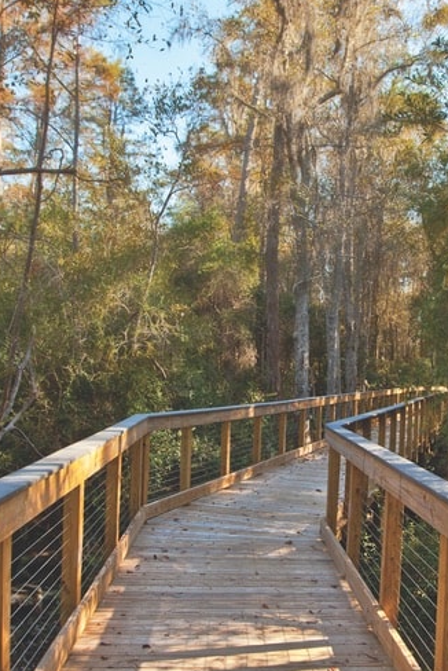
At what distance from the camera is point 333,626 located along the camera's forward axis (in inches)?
140

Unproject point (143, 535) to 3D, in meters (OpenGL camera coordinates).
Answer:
(-0.64, -1.61, -5.44)

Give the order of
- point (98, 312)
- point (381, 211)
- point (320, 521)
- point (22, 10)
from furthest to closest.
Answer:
point (381, 211) > point (98, 312) > point (22, 10) > point (320, 521)

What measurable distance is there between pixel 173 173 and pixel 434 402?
7.21 meters

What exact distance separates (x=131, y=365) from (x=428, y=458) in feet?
22.6

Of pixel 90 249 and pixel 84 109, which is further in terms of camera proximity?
pixel 84 109

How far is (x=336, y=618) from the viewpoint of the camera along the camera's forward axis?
146 inches

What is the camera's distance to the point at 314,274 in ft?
53.0

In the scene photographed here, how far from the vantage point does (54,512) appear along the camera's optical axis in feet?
32.6

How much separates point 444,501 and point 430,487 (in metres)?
0.19

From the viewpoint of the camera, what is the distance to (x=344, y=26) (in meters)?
15.2

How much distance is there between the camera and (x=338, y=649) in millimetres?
3238

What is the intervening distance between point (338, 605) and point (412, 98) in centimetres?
572

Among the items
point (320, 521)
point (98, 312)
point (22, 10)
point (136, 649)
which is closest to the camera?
point (136, 649)

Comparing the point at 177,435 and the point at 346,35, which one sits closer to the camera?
the point at 177,435

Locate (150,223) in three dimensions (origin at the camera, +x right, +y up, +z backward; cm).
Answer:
(-145, 222, -1414)

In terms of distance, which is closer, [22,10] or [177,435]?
[22,10]

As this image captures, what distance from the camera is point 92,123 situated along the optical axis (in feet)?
63.9

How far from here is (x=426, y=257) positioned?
16.4m

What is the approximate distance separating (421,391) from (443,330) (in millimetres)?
6115

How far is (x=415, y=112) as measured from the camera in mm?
7551

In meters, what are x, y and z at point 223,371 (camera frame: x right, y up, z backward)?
(0.01, -0.89, -16.18)

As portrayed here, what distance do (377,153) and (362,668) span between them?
15131mm
